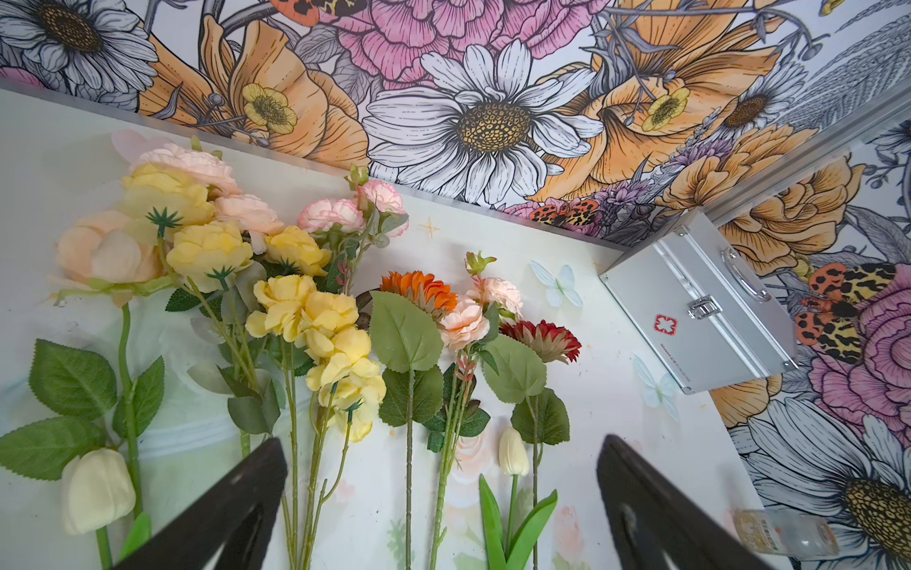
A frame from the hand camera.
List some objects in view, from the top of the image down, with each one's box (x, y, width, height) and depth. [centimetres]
pink flower: [321, 0, 286, 89], 34.2 cm
yellow flower: [242, 83, 55, 51], 38.6 cm
yellow flower: [642, 87, 48, 45], 46.5 cm
pink flower: [129, 143, 113, 53], 27.7 cm
yellow flower: [120, 163, 95, 82], 23.3 cm
pink flower: [358, 180, 48, 34], 37.7 cm
pink flower: [297, 199, 68, 34], 34.5 cm
silver metal case: [601, 209, 196, 184], 52.7 cm
peach rose: [56, 210, 107, 74], 23.6 cm
yellow flower: [167, 222, 86, 71], 24.3 cm
yellow flower: [265, 226, 67, 50], 31.2 cm
orange flower: [381, 271, 76, 49], 33.3 cm
yellow flower: [246, 275, 70, 67], 27.4 cm
pink flower: [467, 277, 56, 39], 40.0 cm
pink flower: [439, 297, 51, 54], 37.2 cm
red flower: [500, 320, 81, 43], 39.7 cm
white tulip: [499, 427, 31, 49], 34.0 cm
white tulip: [62, 448, 74, 87], 19.2 cm
clear glass bottle: [733, 510, 106, 49], 43.7 cm

